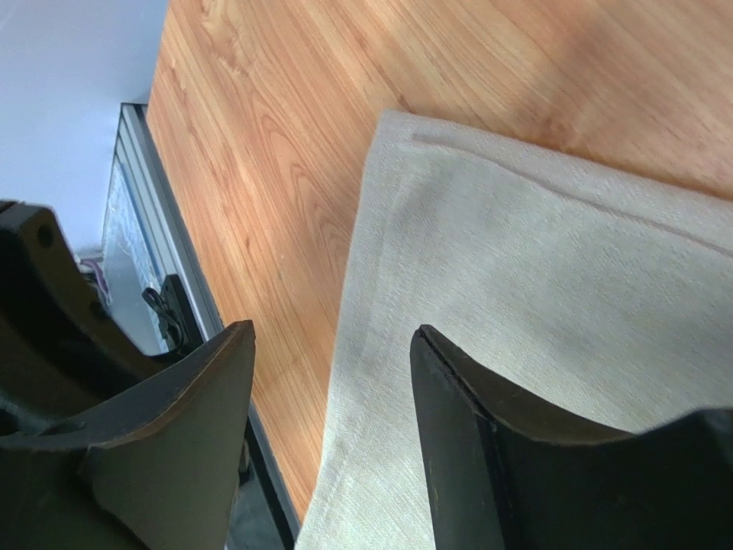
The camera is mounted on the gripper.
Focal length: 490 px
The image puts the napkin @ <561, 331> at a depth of 16.6 centimeters.
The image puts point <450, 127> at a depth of 18.8 centimeters.
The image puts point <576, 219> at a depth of 15.6 centimeters.
